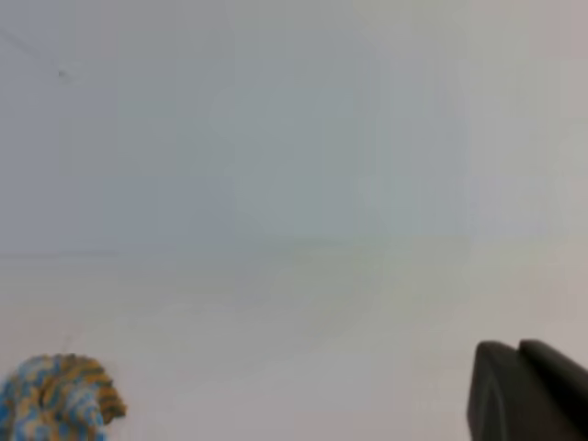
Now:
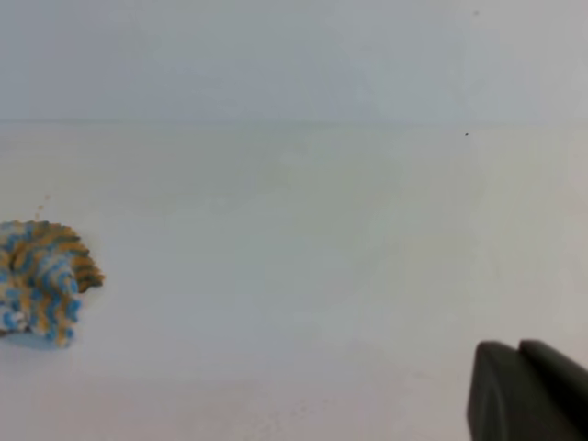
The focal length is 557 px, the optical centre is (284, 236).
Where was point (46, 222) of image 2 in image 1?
[72, 355]
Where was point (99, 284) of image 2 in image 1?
[123, 414]
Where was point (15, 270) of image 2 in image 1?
[44, 406]
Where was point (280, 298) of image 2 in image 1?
[298, 419]
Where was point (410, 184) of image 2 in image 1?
[416, 294]
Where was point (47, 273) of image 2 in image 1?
[74, 407]
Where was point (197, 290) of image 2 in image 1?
[217, 415]
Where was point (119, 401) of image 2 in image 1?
out of view
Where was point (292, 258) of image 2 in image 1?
[307, 376]
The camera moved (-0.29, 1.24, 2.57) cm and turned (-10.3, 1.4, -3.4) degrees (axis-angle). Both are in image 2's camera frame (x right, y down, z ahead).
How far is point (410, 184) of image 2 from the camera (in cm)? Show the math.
Same point in image 1: (416, 294)
Lens distortion: small
With the camera's turn undone = (416, 294) rotated by (10.3, -1.4, 3.4) degrees = (401, 201)
Disparity in y = 201 − 184 = 17 px
Pixels from centre = 201 − 236 = -35 px
Depth = (focal length × move down − pixels from centre × move ahead) ÷ disparity = (557 × 1.24 − (-35) × 2.57) ÷ 17 = (690.68 − (-89.95)) ÷ 17 = 780.63 ÷ 17 = 45.9 cm
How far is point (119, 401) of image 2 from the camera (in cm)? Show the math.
Same point in image 1: out of view, so can't triangulate
Depth by eye ≈ 28.6 cm
